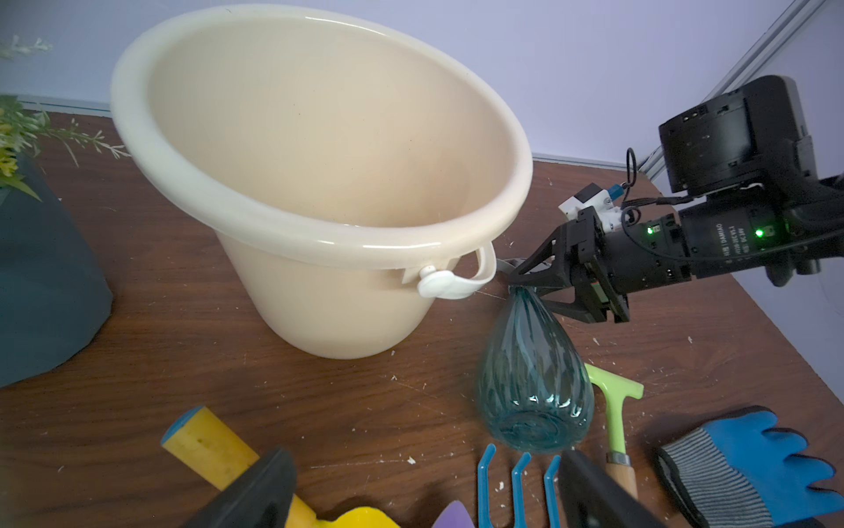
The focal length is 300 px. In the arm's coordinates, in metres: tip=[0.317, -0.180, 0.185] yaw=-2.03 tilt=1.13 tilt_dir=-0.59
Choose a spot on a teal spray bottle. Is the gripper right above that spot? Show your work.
Teal spray bottle: pixel (534, 379)
Spot straight below the gripper: (364, 494)
Offset right in the picture ≈ 0.111 m
Offset up in the picture ≈ 0.064 m
Picture right, in the arm's axes = (cos(yaw), sin(yaw)) = (cos(-2.03), sin(-2.03)) = (-0.443, -0.896)
Picture up, in the arm's axes = (-sin(yaw), cos(yaw)) = (0.896, -0.443)
Move = offset right × picture right + offset up × picture up = 0.111 × (-0.443, -0.896) + 0.064 × (0.896, -0.443) = (0.008, -0.128) m
New position = tip + move = (0.317, -0.180) + (0.008, -0.128) = (0.325, -0.308) m
Length of the move = √(0.008² + (-0.128)²) = 0.128 m
Lined up (within 0.02 m)? 0.128 ≥ 0.02, so no
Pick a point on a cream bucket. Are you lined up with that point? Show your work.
Cream bucket: pixel (347, 310)
Spot straight below the gripper: (364, 494)
Offset right in the picture ≈ -0.032 m
Offset up in the picture ≈ 0.078 m
Picture right, in the arm's axes = (cos(yaw), sin(yaw)) = (cos(-2.03), sin(-2.03)) = (-0.443, -0.896)
Picture up, in the arm's axes = (-sin(yaw), cos(yaw)) = (0.896, -0.443)
Move = offset right × picture right + offset up × picture up = -0.032 × (-0.443, -0.896) + 0.078 × (0.896, -0.443) = (0.084, -0.006) m
New position = tip + move = (0.317, -0.180) + (0.084, -0.006) = (0.401, -0.186) m
Length of the move = √(0.084² + (-0.006)²) = 0.084 m
Lined up (within 0.02 m)? 0.084 ≥ 0.02, so no
